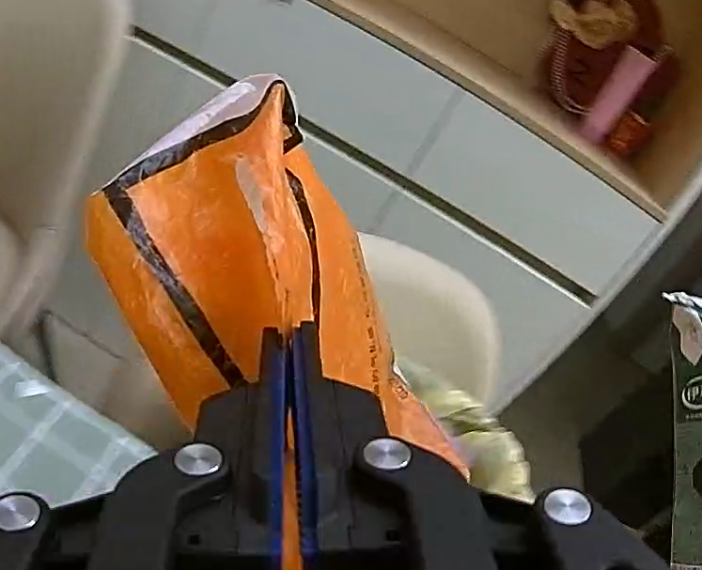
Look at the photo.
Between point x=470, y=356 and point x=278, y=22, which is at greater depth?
point x=278, y=22
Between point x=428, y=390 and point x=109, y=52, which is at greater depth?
point x=109, y=52
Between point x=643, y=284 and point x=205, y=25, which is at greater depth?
point x=643, y=284
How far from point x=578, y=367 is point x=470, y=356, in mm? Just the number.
2062
